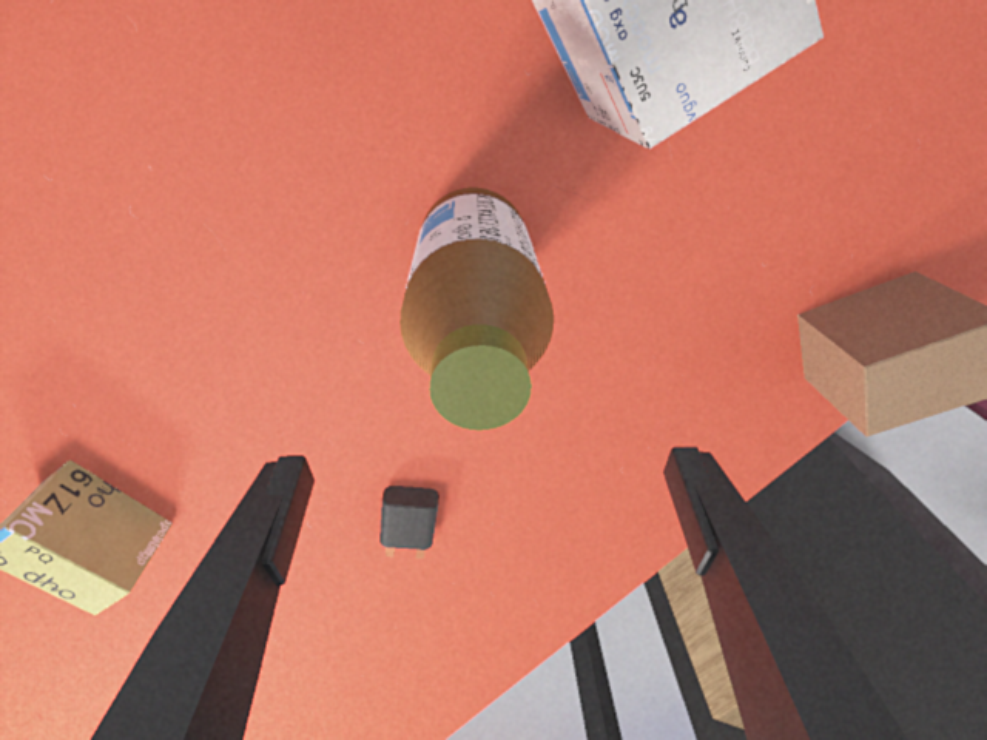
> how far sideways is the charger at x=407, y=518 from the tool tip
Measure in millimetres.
54 millimetres to the left
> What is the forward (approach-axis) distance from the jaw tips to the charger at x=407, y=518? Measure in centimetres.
11.6 centimetres
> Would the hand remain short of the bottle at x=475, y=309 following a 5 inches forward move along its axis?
no
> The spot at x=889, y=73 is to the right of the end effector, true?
yes
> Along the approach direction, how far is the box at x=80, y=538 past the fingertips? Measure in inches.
3.7 inches
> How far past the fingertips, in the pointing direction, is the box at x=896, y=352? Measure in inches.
4.4 inches
